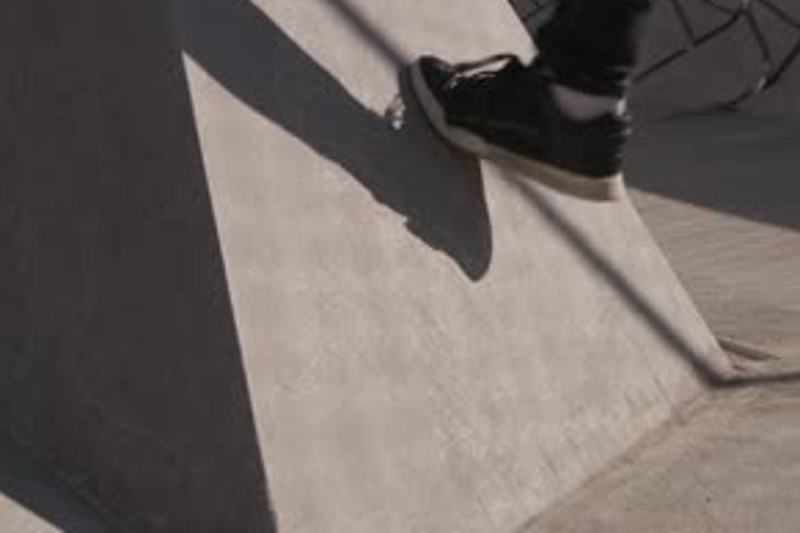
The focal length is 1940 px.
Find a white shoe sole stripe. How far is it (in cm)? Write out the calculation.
Pixel: (512, 157)
Endpoints: (410, 83), (619, 199)
Apparent size = √((619 - 410)² + (199 - 83)²) = 239 px
Physical size ≈ 27.1 cm
Distance from the camera = focal length × physical size / apparent size = 1940 × 27.1 / 239 = 220.0 cm
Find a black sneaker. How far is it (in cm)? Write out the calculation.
Pixel: (520, 125)
Endpoints: (410, 70), (622, 177)
Apparent size = √((622 - 410)² + (177 - 70)²) = 237 px
Physical size ≈ 26.9 cm
Distance from the camera = focal length × physical size / apparent size = 1940 × 26.9 / 237 = 220.2 cm
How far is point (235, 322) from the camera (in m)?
1.875
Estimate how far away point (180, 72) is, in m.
1.974
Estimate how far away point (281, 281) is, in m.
1.953
